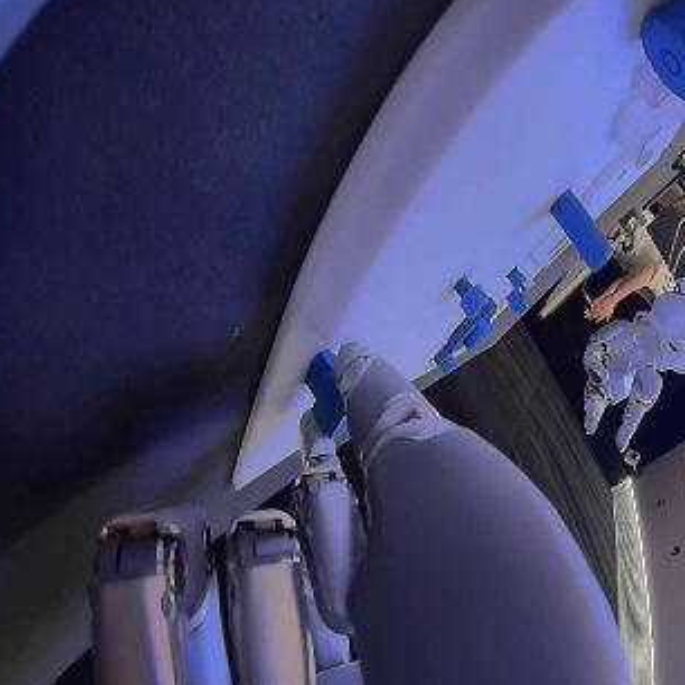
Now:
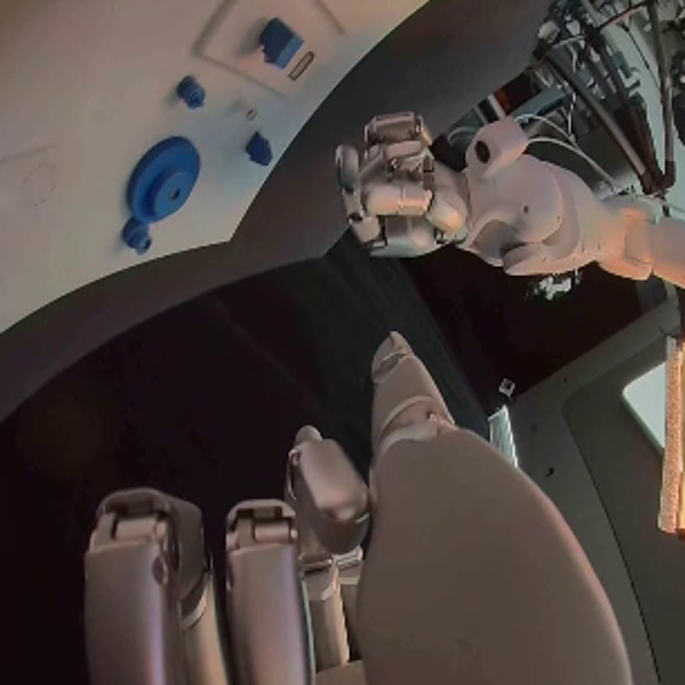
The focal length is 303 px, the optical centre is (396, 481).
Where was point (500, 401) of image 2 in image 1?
[624, 472]
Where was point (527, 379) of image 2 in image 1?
[653, 450]
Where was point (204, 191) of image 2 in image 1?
hidden
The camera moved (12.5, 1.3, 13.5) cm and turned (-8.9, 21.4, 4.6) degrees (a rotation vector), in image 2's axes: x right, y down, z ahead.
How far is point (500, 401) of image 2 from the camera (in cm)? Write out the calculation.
In image 1: (624, 472)
Lens distortion: too large to triangulate
Depth by eye: about 312.4 cm
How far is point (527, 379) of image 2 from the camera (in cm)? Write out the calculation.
In image 1: (653, 450)
Lens distortion: too large to triangulate
Depth by eye: about 299.0 cm
